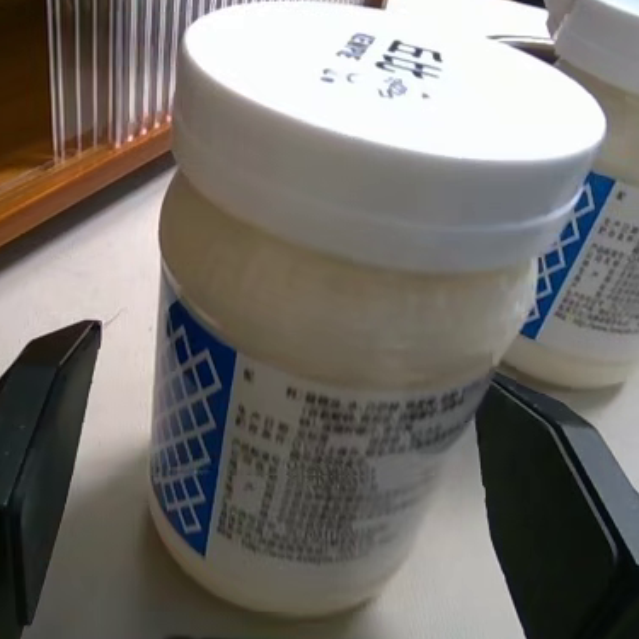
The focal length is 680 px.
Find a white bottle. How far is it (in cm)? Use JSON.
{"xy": [382, 167], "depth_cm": 7.0}
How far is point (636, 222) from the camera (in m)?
0.154
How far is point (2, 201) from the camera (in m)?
0.203
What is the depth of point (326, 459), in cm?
9.5
